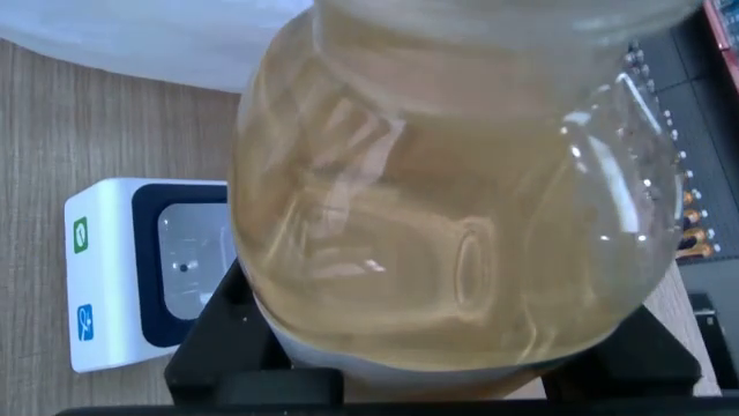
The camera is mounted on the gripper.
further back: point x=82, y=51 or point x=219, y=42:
Point x=219, y=42
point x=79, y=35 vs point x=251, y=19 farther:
Point x=251, y=19
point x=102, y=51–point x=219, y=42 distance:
7.6 centimeters
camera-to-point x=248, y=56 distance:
29.6 centimeters
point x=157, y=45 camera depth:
25.5 centimeters
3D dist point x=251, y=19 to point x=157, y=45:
6.9 centimeters
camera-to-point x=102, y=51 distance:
23.7 centimeters
